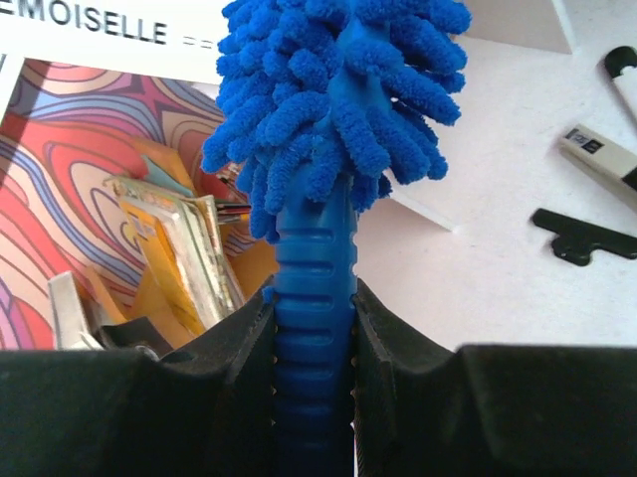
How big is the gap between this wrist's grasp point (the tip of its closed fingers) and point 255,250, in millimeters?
585

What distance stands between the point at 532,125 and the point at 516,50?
0.12m

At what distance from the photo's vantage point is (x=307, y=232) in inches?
4.33

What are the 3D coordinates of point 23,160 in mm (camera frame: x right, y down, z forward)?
(-402, -106, 526)

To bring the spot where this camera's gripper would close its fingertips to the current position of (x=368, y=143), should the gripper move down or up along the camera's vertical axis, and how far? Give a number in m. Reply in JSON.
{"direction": "up", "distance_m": 0.041}

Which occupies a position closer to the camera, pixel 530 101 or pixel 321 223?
pixel 321 223

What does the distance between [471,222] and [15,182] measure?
23.95 inches

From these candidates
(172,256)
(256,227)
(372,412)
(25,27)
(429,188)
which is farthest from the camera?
(429,188)

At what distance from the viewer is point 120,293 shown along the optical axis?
65.6cm

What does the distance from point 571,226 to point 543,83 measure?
0.600ft

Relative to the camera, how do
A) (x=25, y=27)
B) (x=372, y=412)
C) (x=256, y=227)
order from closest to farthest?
(x=372, y=412)
(x=256, y=227)
(x=25, y=27)

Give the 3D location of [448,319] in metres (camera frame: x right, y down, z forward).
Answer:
(0.158, 0.099, 0.475)

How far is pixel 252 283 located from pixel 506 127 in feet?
1.41

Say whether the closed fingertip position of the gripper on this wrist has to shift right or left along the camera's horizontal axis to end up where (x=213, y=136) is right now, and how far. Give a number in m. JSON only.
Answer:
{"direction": "left", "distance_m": 0.030}

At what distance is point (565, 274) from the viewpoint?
401 millimetres

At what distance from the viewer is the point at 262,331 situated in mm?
93

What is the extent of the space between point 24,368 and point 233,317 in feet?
0.23

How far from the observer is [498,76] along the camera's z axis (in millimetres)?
507

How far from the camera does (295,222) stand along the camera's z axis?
11.0cm

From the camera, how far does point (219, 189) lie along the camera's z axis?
623 mm

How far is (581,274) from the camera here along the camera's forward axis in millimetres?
392

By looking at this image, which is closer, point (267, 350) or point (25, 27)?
point (267, 350)

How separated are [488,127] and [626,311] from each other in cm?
26.1

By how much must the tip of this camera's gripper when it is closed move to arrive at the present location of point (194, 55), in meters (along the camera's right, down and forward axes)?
(-0.061, -0.111, 0.048)

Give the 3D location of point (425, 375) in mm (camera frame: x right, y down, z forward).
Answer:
(13, 16, 46)

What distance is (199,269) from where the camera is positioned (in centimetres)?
44.6

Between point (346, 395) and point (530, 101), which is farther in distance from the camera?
point (530, 101)
